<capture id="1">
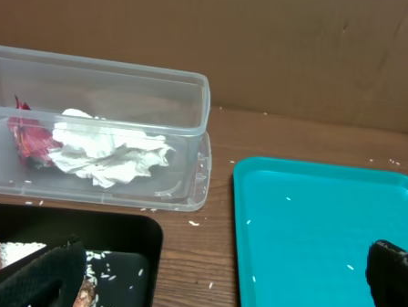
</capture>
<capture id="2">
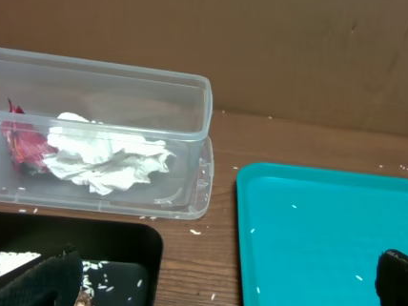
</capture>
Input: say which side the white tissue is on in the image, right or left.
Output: left
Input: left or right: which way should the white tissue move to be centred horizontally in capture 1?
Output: right
